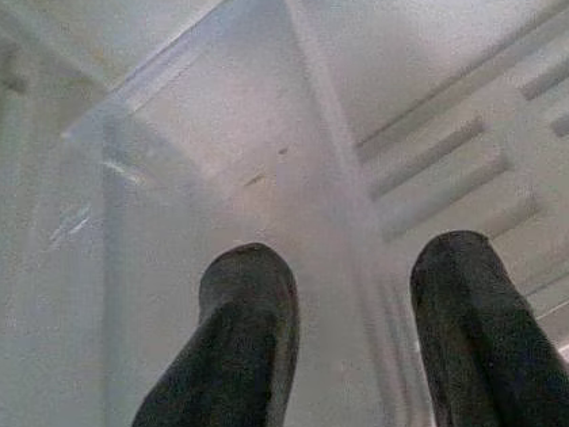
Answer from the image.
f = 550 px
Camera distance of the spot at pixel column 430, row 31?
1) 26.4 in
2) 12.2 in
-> 2
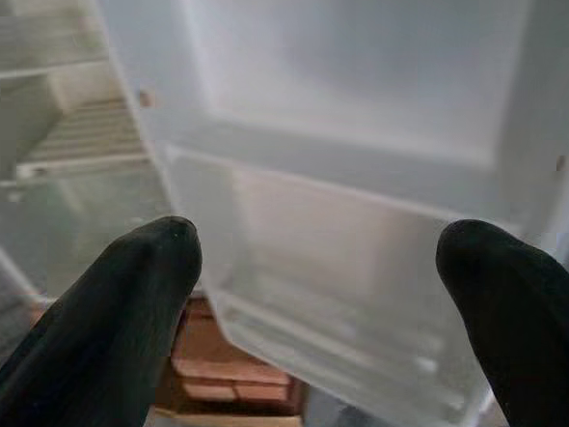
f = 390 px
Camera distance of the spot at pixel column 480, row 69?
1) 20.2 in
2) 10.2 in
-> 2
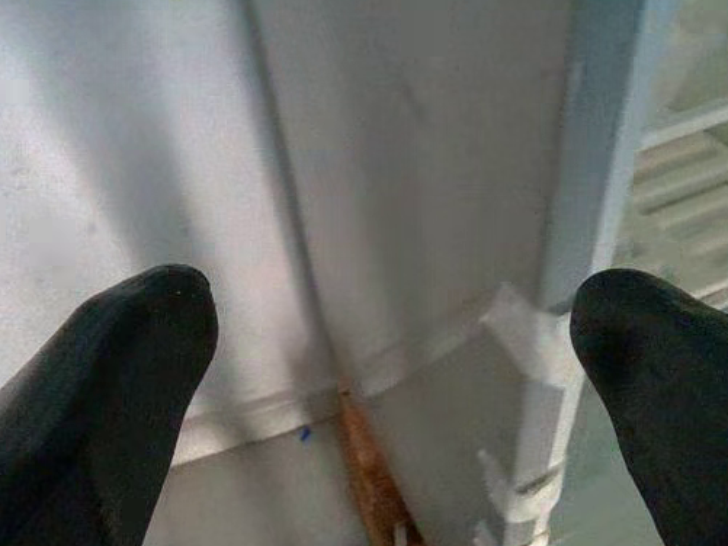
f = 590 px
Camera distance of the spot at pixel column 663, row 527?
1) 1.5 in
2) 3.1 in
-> 2
